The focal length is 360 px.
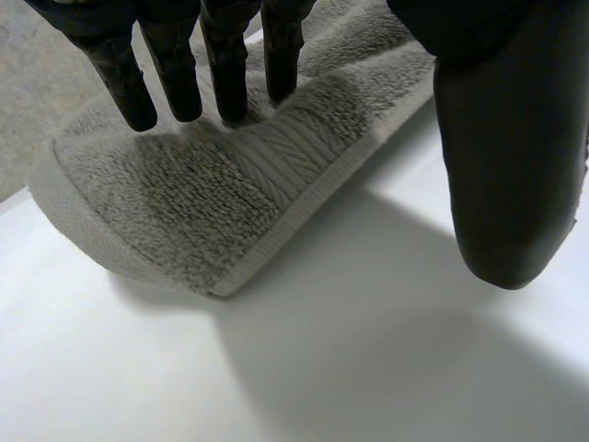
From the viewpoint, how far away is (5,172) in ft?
1.769

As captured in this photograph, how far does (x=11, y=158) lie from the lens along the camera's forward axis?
21.06 inches

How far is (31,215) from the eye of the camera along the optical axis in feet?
1.448

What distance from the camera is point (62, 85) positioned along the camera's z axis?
52.7 cm

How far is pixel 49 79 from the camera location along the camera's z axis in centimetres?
51.8

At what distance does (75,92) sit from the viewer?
0.538 metres

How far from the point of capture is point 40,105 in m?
0.525

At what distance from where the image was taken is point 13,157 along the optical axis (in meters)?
0.536
